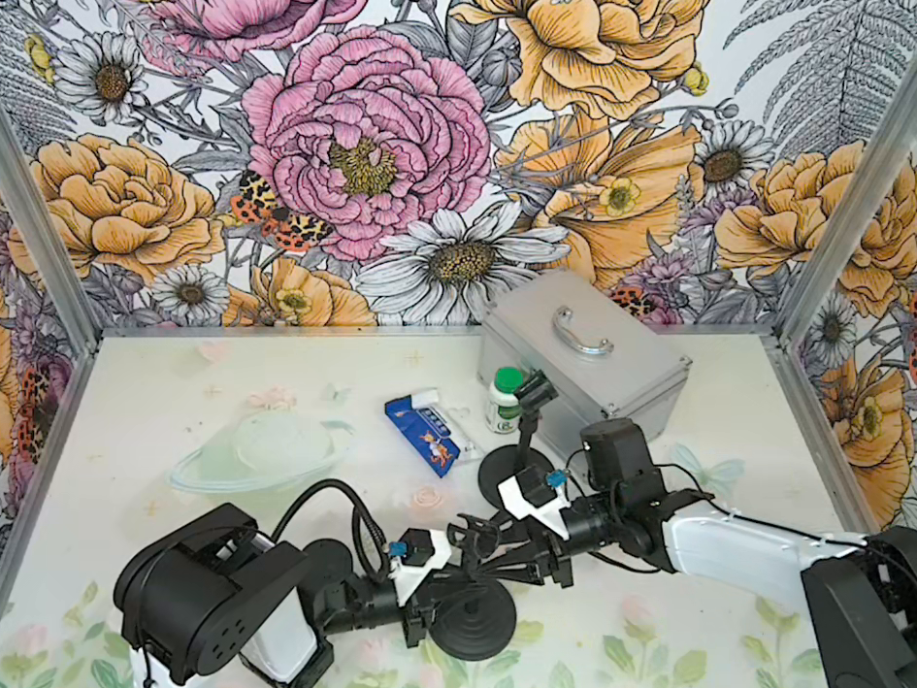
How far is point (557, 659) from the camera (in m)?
0.891
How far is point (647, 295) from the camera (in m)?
1.228
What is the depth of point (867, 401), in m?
1.078
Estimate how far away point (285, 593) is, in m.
0.595
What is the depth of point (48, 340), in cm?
115.7
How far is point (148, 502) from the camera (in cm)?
102.7
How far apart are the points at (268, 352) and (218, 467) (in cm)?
23.4
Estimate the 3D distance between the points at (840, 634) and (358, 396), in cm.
77.0
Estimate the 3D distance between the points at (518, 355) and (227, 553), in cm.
54.7
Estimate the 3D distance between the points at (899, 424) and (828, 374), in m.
0.185
